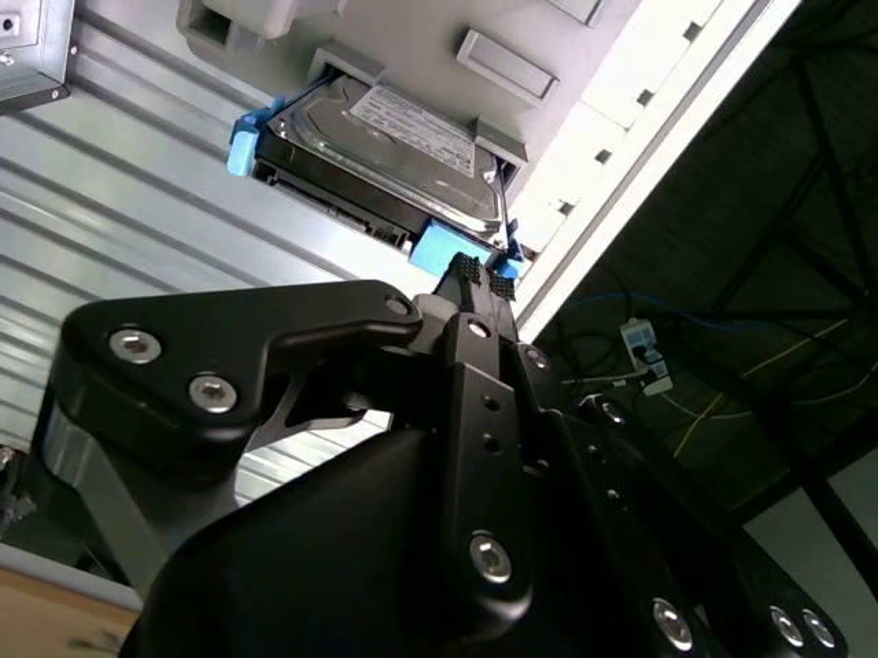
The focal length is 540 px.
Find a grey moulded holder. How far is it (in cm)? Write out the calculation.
Pixel: (549, 82)
Edge pixels: (462, 43), (547, 92)
Size in pixels = sqrt((547 - 462)^2 + (92 - 43)^2) = 98 px
Physical size ≈ 5.5 cm
Depth = focal length * physical size / size in pixels = 540 * 5.5 / 98 = 30.3 cm
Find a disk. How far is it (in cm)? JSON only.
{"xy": [393, 144], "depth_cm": 22.7}
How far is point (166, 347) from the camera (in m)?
0.07
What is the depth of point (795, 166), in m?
1.09
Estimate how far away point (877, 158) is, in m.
1.07
